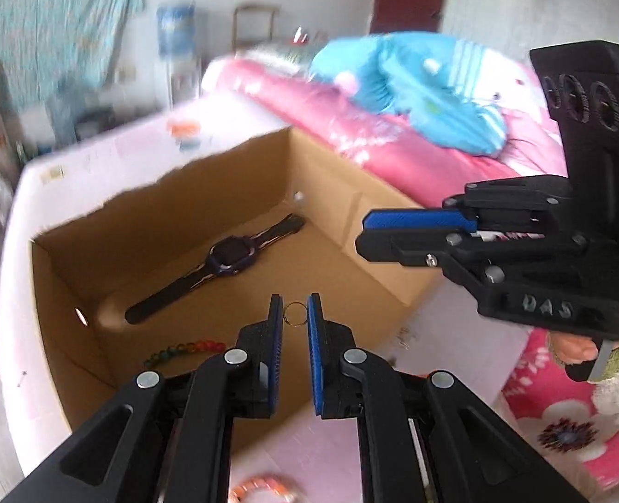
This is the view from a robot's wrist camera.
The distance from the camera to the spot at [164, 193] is 9.3 in.
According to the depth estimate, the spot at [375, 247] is 5.6 in from the camera.
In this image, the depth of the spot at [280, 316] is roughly 4.2 in.
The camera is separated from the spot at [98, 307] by 9.5 in.
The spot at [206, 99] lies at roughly 22.5 in from the camera.
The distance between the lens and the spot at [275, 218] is 14.2 in.
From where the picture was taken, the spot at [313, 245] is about 13.5 in away.
